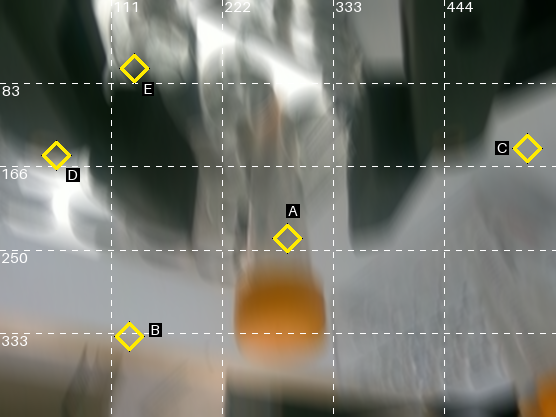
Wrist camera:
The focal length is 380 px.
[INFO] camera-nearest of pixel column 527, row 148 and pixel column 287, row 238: Pixel column 287, row 238.
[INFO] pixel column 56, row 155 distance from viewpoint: 7.3 cm.
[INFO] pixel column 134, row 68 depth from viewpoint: 8.9 cm.
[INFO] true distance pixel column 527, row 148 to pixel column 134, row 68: 20.3 cm.
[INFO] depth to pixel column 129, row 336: 35.1 cm.
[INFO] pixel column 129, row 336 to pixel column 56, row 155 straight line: 31.9 cm.
